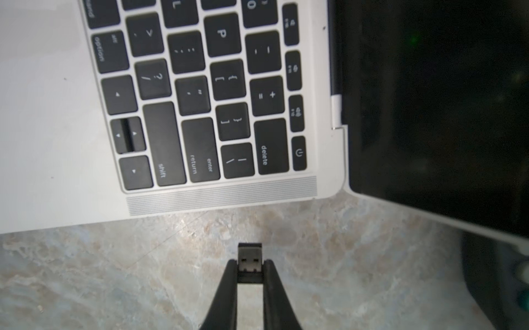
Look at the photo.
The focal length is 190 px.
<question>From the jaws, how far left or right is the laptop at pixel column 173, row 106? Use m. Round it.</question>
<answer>0.04 m to the left</answer>
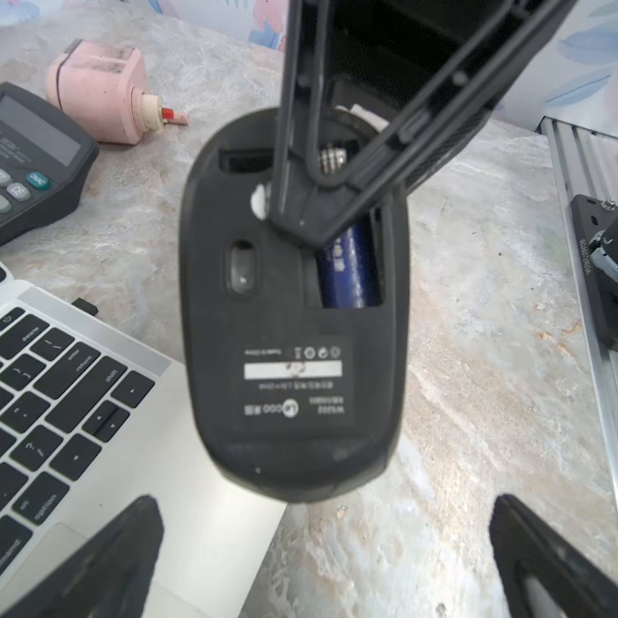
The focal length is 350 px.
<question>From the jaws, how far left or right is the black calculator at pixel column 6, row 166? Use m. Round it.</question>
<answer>0.24 m to the left</answer>
